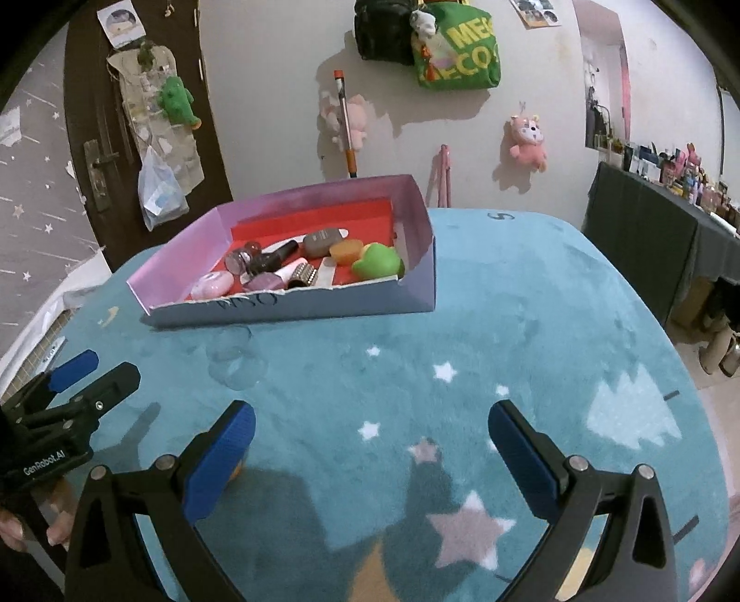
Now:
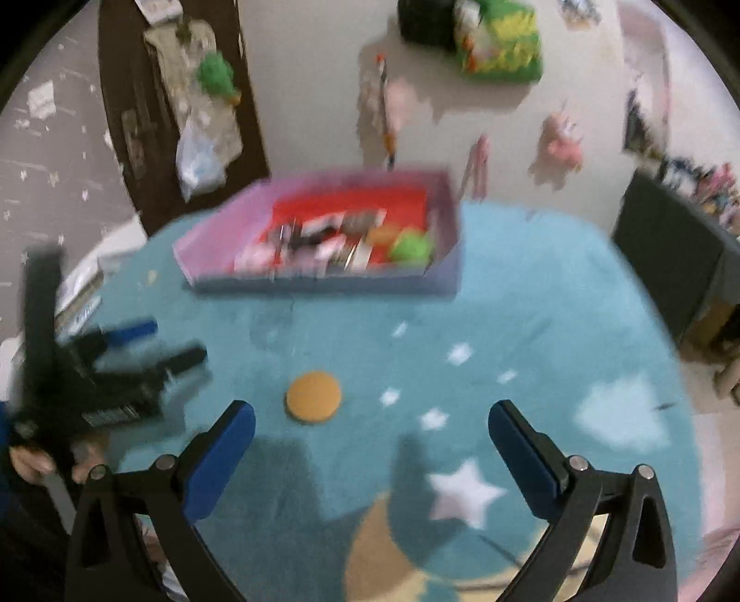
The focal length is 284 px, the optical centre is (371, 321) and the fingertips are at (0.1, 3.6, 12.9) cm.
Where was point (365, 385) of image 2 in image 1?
[340, 420]
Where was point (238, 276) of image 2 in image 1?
[194, 305]
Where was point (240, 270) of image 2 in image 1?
[197, 299]
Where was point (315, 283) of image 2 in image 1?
[276, 304]
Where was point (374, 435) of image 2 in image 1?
[357, 478]
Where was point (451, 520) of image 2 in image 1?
[459, 563]
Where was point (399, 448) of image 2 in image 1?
[388, 490]
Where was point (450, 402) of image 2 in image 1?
[441, 429]
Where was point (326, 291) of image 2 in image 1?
[291, 318]
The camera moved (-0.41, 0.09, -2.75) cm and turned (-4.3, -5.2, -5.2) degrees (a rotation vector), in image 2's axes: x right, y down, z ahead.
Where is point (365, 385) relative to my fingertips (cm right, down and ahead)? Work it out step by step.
Match in image 1: (340, 420)
Lens distortion: small
Without the rotation = (340, 420) rotated by (4.3, 5.2, 5.2) degrees = (359, 394)
Parallax in y = 394 − 385 = 9 px, too small to triangulate
Depth by eye ≈ 20.3 cm
Right of the camera = (x − centre x) × depth ÷ focal length = (365 − 371) × 20.3 ÷ 284 = -0.4 cm
Down from the camera = (y − centre y) × depth ÷ focal length = (385 − 321) × 20.3 ÷ 284 = 4.6 cm
From the fingertips = (right, down, depth) − fingertips = (-0.4, 4.6, 20.3) − (0.1, 3.6, 12.9) = (-0.5, 1.0, 7.4) cm
Between the fingers? no
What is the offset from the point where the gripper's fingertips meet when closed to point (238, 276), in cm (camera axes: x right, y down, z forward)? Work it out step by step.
Match in image 1: (194, 305)
Lens distortion: too large to triangulate
Depth by eye ≈ 26.3 cm
Right of the camera ≈ -13.4 cm
Down from the camera ≈ -4.5 cm
From the fingertips = (right, down, depth) − fingertips = (-13.4, -4.5, 26.3) − (0.1, 3.6, 12.9) = (-13.5, -8.1, 13.4) cm
Between the fingers? no
